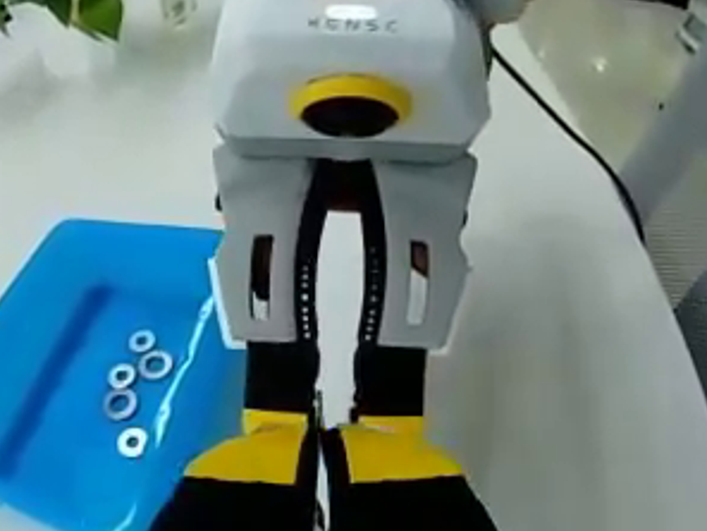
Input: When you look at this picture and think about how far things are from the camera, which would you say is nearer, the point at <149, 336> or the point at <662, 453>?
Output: It's the point at <662, 453>.
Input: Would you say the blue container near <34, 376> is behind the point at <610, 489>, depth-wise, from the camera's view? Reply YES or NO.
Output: YES.
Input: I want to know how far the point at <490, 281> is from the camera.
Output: Around 30.4cm.
